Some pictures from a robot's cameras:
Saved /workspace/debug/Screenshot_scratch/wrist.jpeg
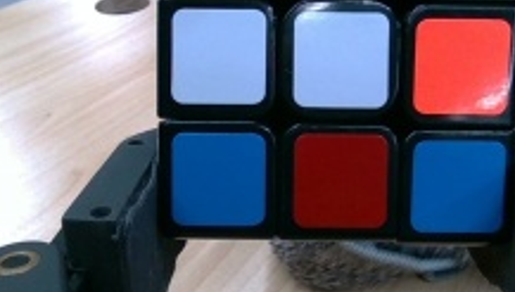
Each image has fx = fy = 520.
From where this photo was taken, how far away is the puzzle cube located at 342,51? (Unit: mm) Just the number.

85

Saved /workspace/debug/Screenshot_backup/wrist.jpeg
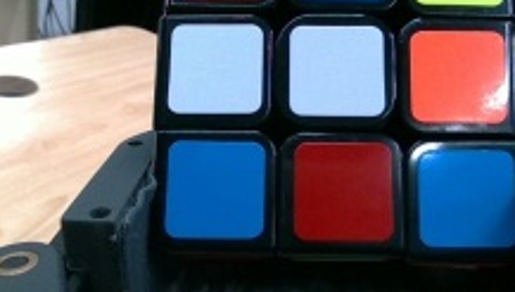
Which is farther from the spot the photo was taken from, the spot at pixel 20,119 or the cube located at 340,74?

spot at pixel 20,119

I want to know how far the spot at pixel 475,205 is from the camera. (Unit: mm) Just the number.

83

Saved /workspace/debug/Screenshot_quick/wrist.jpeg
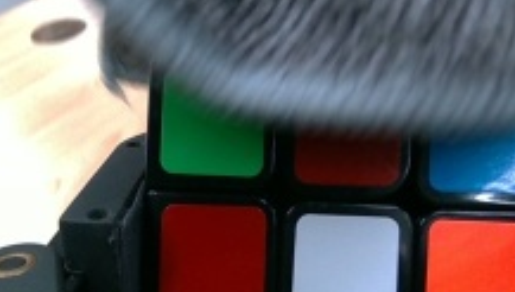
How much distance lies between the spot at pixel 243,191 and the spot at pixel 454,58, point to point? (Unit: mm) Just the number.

40

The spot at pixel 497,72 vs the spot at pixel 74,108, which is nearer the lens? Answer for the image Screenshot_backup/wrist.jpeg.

spot at pixel 497,72

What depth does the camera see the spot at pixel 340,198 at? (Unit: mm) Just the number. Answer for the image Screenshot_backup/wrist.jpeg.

84

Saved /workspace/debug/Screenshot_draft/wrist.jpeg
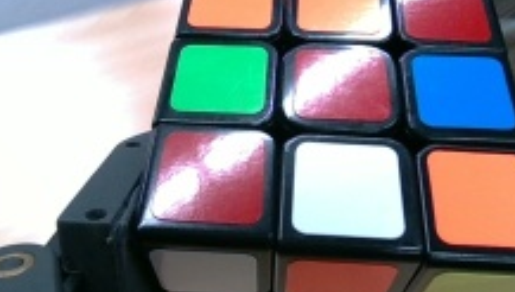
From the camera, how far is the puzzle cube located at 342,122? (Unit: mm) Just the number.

79

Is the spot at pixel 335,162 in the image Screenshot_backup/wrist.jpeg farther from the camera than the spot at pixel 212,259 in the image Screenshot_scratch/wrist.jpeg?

No.

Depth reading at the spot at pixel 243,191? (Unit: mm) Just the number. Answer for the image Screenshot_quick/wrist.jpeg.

79

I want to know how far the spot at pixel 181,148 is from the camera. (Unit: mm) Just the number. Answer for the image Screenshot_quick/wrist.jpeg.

80

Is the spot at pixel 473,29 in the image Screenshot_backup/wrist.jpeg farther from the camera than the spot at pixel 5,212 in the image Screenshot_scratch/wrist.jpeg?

No.

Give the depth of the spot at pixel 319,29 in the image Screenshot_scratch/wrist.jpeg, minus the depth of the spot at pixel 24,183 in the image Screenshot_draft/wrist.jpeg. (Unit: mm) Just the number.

-199

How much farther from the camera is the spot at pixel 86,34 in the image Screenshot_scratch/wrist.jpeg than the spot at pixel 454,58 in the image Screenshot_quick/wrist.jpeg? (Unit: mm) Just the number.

341

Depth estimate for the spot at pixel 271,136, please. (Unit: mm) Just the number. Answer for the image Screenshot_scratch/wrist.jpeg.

87

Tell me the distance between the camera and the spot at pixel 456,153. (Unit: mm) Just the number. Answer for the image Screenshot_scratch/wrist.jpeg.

85

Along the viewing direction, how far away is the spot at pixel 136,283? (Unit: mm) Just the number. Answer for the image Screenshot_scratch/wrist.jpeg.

77

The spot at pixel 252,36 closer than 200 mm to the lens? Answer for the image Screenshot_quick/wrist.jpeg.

Yes.

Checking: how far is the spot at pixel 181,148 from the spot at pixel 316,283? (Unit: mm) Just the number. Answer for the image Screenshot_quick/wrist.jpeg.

29

